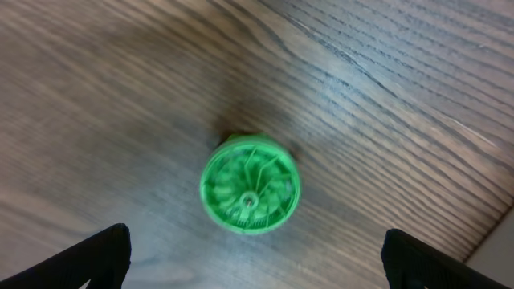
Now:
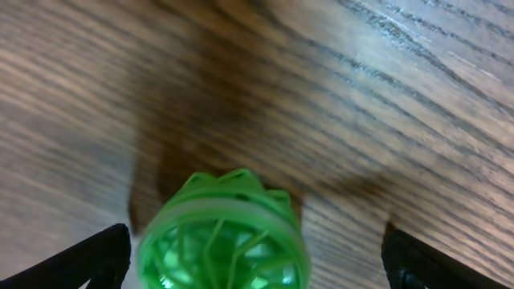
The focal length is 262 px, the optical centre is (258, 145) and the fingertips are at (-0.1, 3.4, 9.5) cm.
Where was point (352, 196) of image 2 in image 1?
[325, 153]
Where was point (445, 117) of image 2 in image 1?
[377, 107]
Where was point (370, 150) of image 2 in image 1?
[336, 125]
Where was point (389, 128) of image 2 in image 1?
[347, 112]
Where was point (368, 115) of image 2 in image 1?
[335, 104]
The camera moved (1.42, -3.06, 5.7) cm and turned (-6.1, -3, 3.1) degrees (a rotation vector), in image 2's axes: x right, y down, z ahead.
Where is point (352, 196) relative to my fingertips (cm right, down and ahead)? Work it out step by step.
Same point in image 1: (325, 153)
Lens distortion: small
Corrected for the turn = (325, 153) rotated by (6.1, 3, -3.1) degrees = (340, 121)
Disparity in y = 121 - 196 = -75 px
Pixels from centre = 121 - 145 = -24 px
Depth = (focal length * move down - pixels from centre * move ahead) / disparity = (262 * (-3.06) - (-24) * 5.7) / (-75) = (-801.72 - (-136.8)) / (-75) = -664.92 / (-75) = 8.9 cm
Right of the camera = (x - centre x) * depth / focal length = (352 - 258) * 8.9 / 262 = 3.2 cm
Down from the camera = (y - centre y) * depth / focal length = (196 - 145) * 8.9 / 262 = 1.7 cm
From the fingertips = (right, down, depth) - fingertips = (3.2, 1.7, 8.9) - (-0.1, 3.4, 9.5) = (3.3, -1.7, -0.6) cm
If I closed now, would that point be between the fingertips? maybe
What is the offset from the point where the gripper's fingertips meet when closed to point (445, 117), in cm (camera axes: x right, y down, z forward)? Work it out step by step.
Same point in image 1: (377, 107)
Lens distortion: small
Corrected for the turn = (377, 107) rotated by (6.1, 3, -3.1) degrees = (394, 69)
Disparity in x = 394 - 445 = -51 px
Pixels from centre = 394 - 258 = 136 px
Depth = (focal length * move right - pixels from centre * move ahead) / disparity = (262 * 1.42 - 136 * 5.7) / (-51) = (372.04 - 775.2) / (-51) = -403.16 / (-51) = 7.9 cm
Right of the camera = (x - centre x) * depth / focal length = (445 - 258) * 7.9 / 262 = 5.6 cm
Down from the camera = (y - centre y) * depth / focal length = (117 - 145) * 7.9 / 262 = -0.8 cm
From the fingertips = (right, down, depth) - fingertips = (5.6, -0.8, 7.9) - (-0.1, 3.4, 9.5) = (5.7, -4.2, -1.6) cm
If I closed now, would that point be between the fingertips? no
